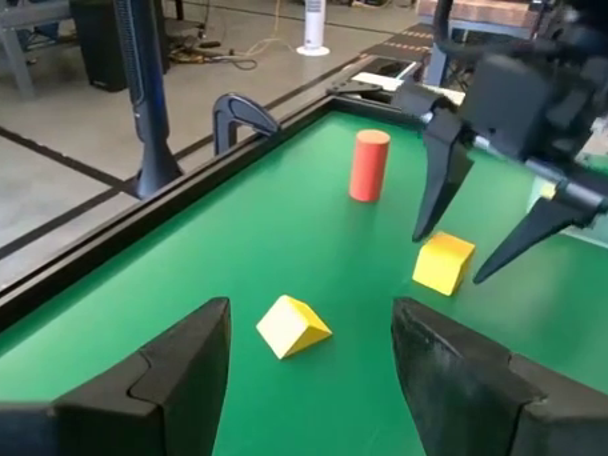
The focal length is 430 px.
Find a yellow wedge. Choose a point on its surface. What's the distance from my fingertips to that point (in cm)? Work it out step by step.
Where the fingertips would meet: pixel (316, 319), depth ≈ 11.0 cm
Yellow wedge: pixel (294, 327), depth ≈ 26.6 cm
Ahead = object depth - fingertip depth = 26.6 - 11.0 = 15.6 cm
Right of the fingertips ≈ 0.1 cm
Down from the fingertips ≈ 3.2 cm
Distance = √(ahead² + right² + down²) = √(15.6² + 0.1² + 3.2²) = 15.9 cm
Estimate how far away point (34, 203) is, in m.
1.96
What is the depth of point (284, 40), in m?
4.04
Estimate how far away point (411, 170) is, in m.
0.46
